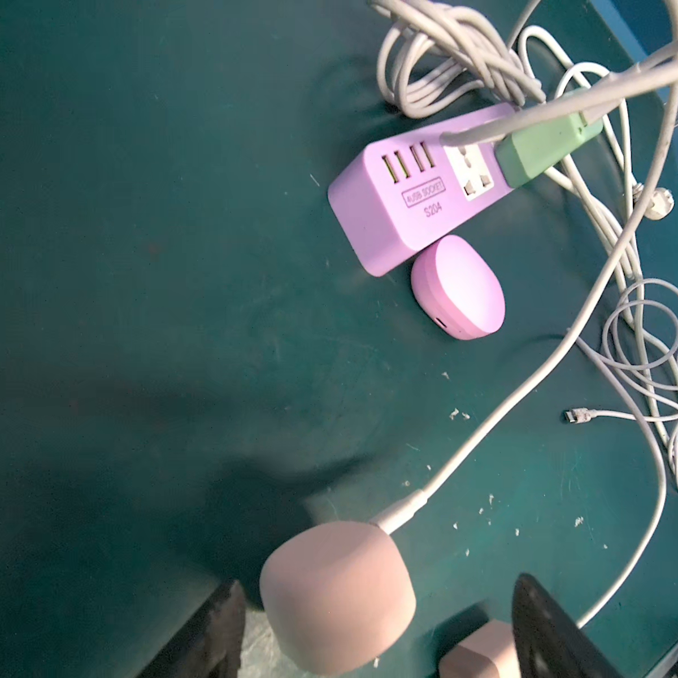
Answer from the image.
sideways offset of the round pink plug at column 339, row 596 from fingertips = Left: 1 cm.
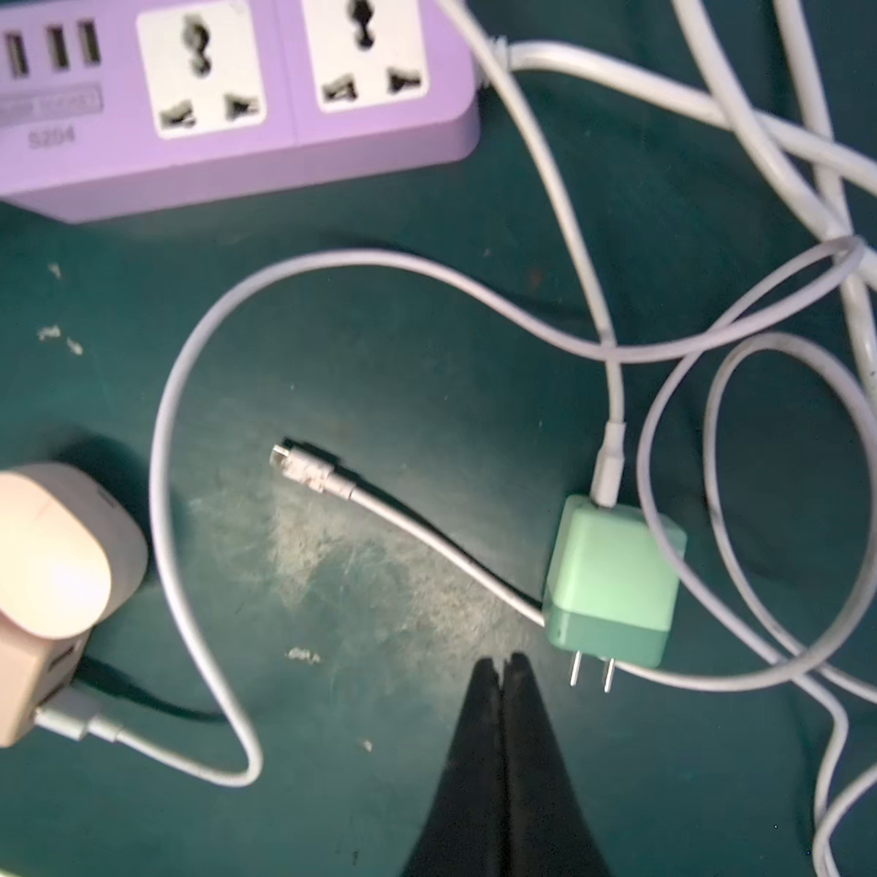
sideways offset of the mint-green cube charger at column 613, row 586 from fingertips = Right: 4 cm.
